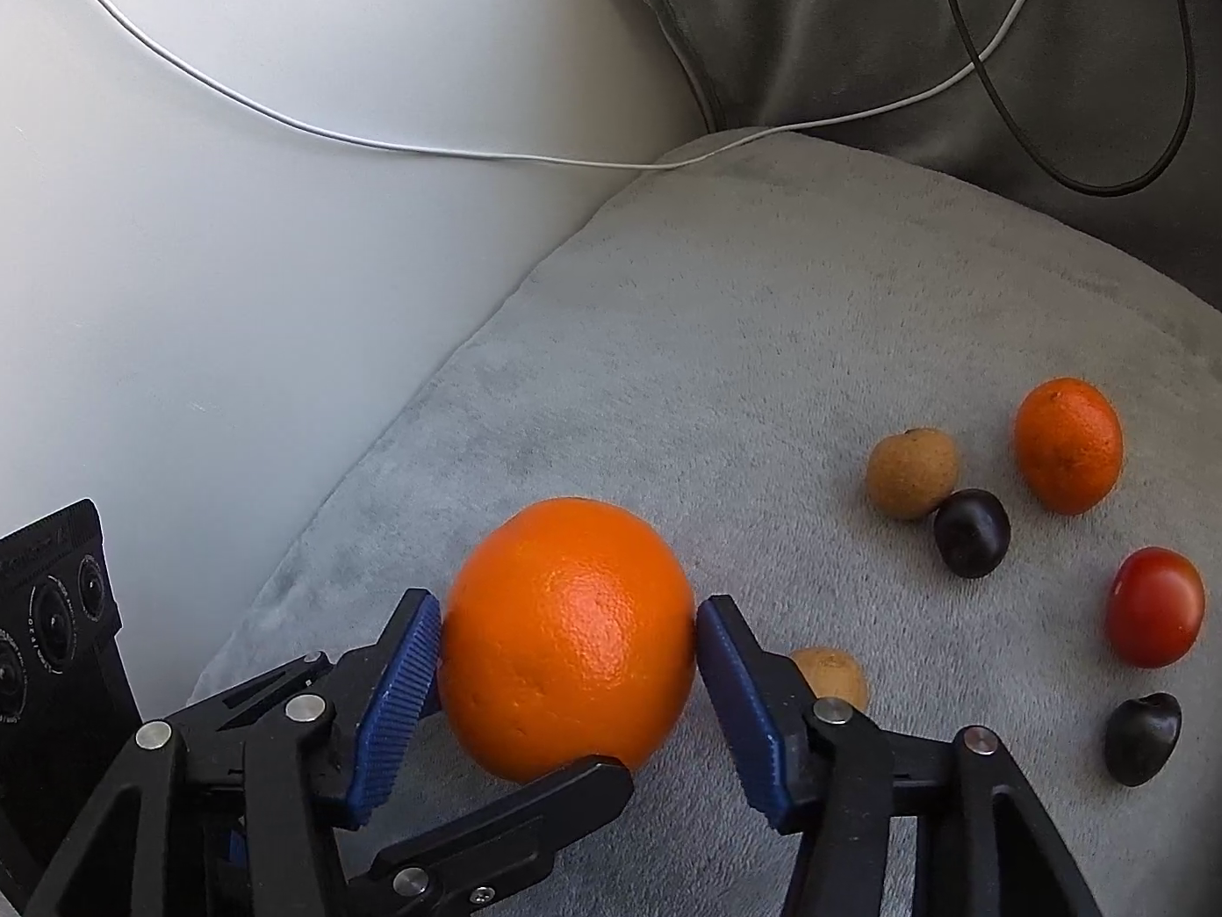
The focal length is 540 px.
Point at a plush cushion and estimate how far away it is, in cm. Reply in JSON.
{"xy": [736, 351], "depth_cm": 18.5}
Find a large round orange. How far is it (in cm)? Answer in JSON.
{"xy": [569, 637], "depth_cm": 10.3}
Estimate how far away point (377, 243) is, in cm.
22.2
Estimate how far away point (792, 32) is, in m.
0.183
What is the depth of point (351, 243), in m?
0.215
